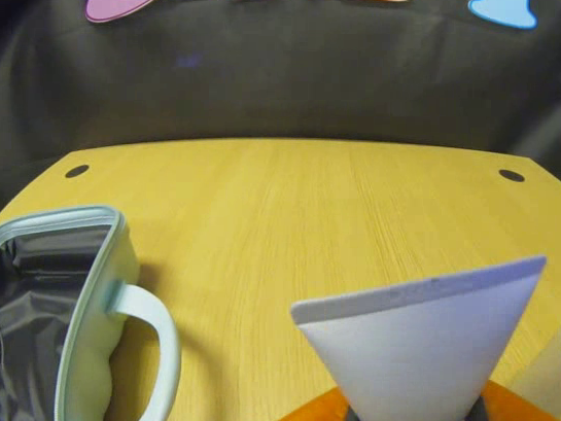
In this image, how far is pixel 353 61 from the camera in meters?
0.542

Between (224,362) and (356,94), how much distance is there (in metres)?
0.540

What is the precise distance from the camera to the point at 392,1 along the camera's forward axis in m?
0.470

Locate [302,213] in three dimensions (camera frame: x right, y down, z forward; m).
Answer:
(0.026, 0.004, 0.392)

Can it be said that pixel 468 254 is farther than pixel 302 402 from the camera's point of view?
Yes

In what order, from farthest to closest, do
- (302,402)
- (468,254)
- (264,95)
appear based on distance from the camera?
(264,95) → (468,254) → (302,402)

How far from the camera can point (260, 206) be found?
1.352 ft

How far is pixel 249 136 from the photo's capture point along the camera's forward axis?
633 millimetres

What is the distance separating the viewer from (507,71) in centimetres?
51.4

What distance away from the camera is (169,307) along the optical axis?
27.2 cm

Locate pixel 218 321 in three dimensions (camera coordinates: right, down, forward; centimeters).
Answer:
(-5.7, 9.7, 25.4)

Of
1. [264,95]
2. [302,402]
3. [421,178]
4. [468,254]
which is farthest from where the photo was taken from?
[264,95]

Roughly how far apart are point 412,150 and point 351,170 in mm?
172

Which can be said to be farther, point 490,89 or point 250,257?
point 490,89

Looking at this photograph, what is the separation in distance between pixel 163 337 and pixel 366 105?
556mm

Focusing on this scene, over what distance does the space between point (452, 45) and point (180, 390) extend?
701 mm

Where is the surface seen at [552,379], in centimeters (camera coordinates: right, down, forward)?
(12.0, 9.3, 9.6)

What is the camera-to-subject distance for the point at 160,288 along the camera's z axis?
294 millimetres

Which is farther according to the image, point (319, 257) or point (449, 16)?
point (449, 16)

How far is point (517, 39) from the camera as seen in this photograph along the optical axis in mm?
471

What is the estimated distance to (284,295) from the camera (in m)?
0.276

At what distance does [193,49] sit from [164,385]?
0.597 metres

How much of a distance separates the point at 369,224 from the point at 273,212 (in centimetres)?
11.6
